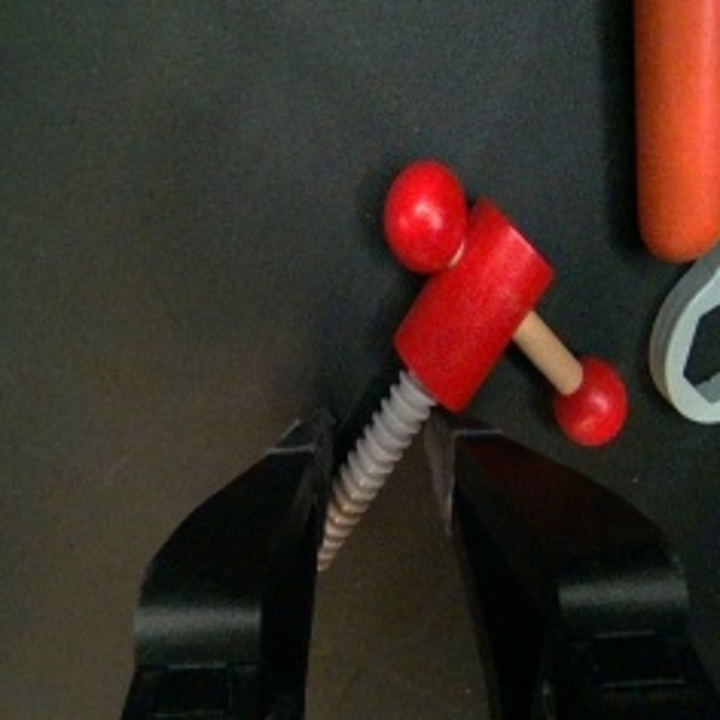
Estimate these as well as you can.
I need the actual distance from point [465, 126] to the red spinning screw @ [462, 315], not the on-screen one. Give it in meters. 0.036
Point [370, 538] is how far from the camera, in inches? 5.6
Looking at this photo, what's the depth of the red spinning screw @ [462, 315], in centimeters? 10.6
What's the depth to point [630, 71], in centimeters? 11.4
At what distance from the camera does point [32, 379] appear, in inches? 5.0
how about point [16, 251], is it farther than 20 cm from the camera no
